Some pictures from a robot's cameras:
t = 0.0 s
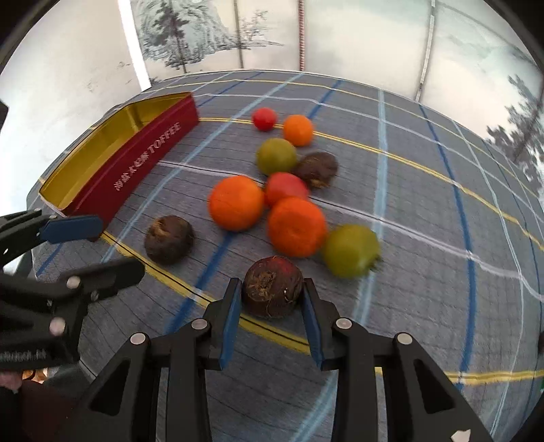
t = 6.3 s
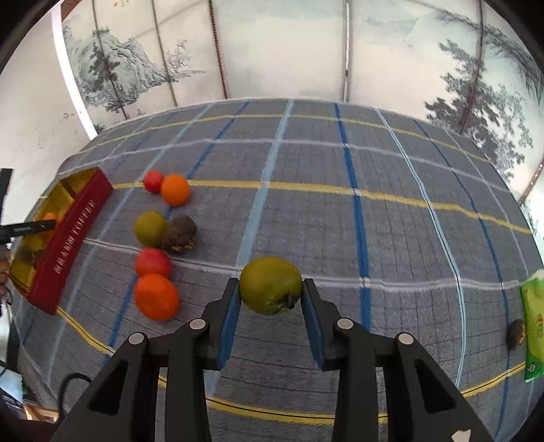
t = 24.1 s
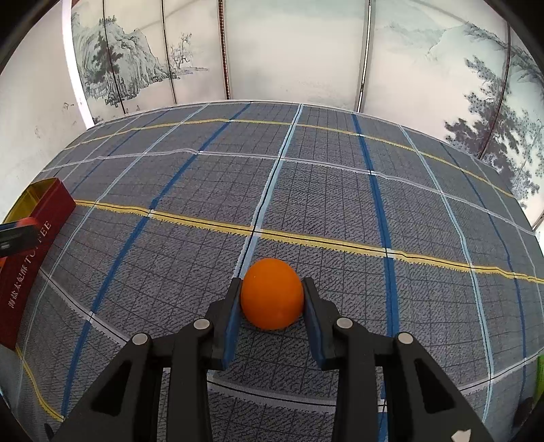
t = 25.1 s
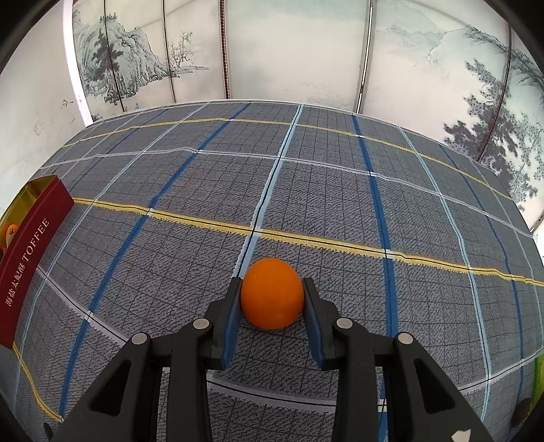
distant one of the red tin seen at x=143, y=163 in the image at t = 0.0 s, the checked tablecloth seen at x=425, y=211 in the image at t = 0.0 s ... red tin
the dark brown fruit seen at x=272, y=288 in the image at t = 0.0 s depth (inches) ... 4.0
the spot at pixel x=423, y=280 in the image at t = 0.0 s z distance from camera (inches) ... 4.8
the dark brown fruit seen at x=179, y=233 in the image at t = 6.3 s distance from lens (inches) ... 6.7
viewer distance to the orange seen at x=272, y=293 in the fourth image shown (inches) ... 3.8
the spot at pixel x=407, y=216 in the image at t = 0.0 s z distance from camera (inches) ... 6.2
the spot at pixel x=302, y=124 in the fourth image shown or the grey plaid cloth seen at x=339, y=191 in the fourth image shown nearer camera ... grey plaid cloth seen at x=339, y=191 in the fourth image shown
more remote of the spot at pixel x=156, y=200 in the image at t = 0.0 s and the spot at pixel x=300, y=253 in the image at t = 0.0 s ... spot at pixel x=156, y=200 in the image at t = 0.0 s
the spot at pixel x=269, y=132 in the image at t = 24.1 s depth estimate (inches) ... 10.7
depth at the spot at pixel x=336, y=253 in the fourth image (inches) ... 5.7
